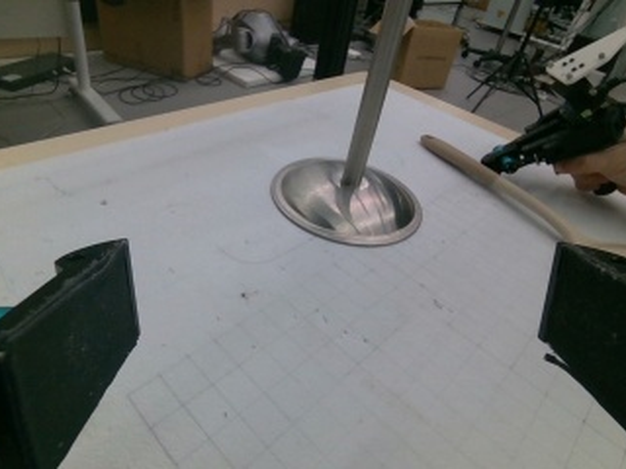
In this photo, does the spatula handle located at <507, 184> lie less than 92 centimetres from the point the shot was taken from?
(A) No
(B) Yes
B
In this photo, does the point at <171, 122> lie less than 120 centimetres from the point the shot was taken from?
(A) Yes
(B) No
A
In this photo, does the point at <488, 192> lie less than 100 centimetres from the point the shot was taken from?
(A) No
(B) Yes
B
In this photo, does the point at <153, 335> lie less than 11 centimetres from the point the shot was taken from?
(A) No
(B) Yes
A
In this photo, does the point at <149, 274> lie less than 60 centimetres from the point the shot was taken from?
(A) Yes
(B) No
A
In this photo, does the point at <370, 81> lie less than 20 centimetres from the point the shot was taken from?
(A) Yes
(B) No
B
